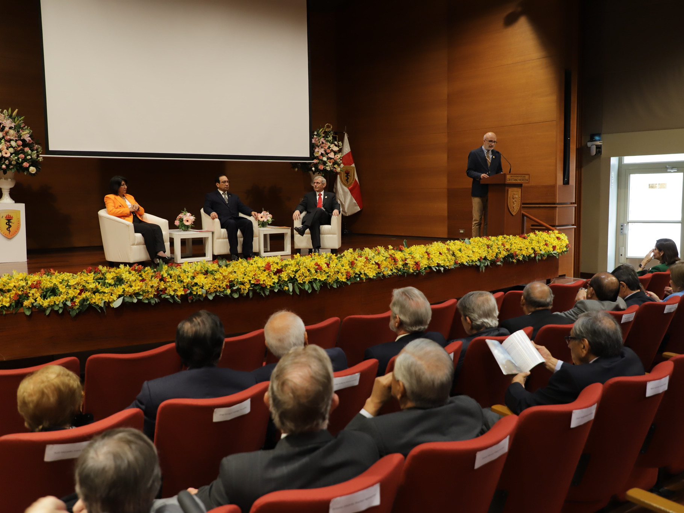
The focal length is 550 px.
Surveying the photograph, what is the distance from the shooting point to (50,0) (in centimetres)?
572

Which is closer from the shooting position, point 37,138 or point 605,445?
point 605,445

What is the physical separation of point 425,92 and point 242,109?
3.53m

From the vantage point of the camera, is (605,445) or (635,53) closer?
(605,445)

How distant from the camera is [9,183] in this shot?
230 inches

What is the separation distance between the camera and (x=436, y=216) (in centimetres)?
923

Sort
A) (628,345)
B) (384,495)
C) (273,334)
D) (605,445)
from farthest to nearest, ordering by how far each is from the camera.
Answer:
(628,345), (273,334), (605,445), (384,495)

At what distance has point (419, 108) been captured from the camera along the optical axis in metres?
9.34

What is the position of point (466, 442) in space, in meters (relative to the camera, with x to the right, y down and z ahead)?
(0.31, 0.47, 1.40)

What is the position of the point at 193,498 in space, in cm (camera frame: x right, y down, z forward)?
(-35, 56, 128)

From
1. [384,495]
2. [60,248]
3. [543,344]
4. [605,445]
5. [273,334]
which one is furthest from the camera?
[60,248]

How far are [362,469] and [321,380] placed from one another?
246 mm

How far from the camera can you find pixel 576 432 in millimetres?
1696

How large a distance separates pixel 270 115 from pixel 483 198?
300cm

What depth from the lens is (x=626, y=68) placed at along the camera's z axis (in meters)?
8.28

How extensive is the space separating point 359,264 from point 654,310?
2245mm

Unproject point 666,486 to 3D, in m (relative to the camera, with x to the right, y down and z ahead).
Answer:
(1.43, 1.01, 2.44)

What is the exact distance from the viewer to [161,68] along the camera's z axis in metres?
6.50

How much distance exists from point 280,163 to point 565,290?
19.9ft

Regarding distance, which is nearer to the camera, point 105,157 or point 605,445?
point 605,445

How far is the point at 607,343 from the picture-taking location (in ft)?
7.13

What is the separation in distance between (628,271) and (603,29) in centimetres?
625

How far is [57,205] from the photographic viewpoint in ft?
24.3
